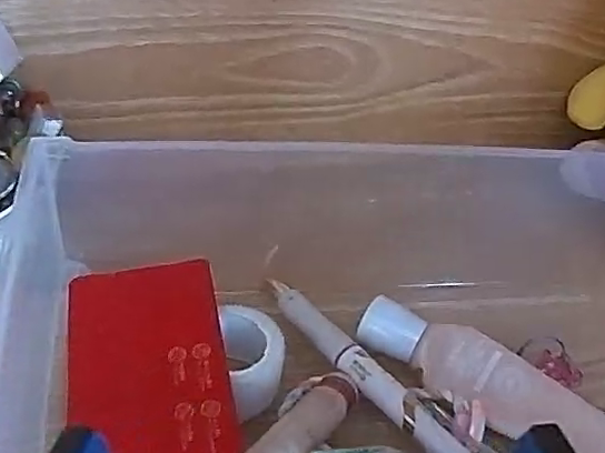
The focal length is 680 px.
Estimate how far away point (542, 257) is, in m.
0.306
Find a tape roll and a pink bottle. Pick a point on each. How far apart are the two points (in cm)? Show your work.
Tape roll: at (250, 346), depth: about 23.7 cm
Pink bottle: at (479, 371), depth: about 24.7 cm
Offset in the image plane: about 8.5 cm
Depth offset = 24.7 - 23.7 = 1.0 cm
Distance = sqrt(offset in the image plane^2 + depth offset^2) = sqrt(8.5^2 + 1.0^2) = 8.6 cm
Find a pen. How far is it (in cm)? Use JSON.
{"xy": [367, 371], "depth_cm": 24.0}
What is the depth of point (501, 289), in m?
0.306
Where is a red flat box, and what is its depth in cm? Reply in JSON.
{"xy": [147, 388], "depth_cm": 20.5}
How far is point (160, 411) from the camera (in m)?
0.199
